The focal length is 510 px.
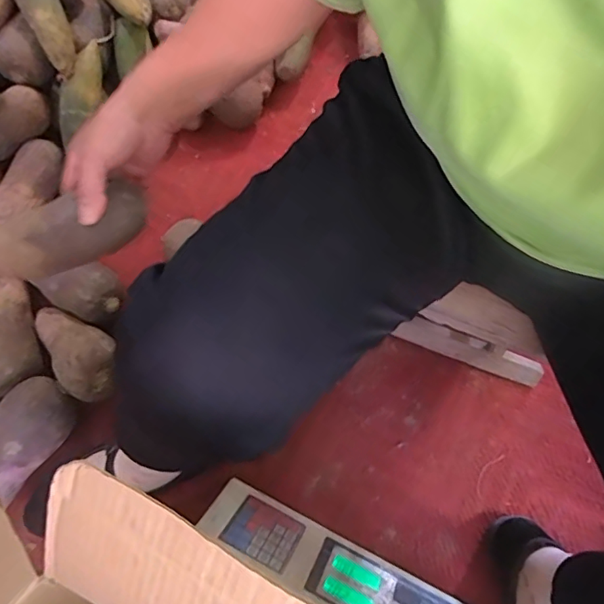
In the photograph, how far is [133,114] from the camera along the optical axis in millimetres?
439

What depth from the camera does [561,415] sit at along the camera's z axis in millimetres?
660

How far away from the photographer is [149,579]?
233 millimetres

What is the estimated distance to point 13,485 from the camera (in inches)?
23.91

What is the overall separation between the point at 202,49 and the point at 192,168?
16.29 inches

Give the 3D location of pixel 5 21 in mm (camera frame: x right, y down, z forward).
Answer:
(-415, -394, 742)

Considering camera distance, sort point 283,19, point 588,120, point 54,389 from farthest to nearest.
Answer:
point 54,389 → point 283,19 → point 588,120

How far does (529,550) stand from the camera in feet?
1.701

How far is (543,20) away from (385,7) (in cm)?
8.7

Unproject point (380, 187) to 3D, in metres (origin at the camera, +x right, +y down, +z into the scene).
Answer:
(0.050, -0.071, 0.318)

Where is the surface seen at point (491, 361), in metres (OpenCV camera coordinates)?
(0.254, 0.079, 0.663)

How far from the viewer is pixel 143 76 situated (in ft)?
1.416

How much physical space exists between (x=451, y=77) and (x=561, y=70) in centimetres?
5.0

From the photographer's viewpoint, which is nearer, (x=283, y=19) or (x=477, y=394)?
(x=283, y=19)

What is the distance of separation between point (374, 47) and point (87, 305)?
61.3cm

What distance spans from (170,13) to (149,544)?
838 millimetres

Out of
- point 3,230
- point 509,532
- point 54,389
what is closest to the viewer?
point 3,230

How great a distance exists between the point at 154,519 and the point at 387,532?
0.462 metres

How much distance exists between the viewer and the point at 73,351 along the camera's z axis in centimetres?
63.1

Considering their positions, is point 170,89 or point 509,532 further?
point 509,532

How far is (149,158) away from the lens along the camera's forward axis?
48.4 cm

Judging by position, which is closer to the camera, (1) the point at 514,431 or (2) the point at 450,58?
(2) the point at 450,58

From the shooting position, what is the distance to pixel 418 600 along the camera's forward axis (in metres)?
0.548
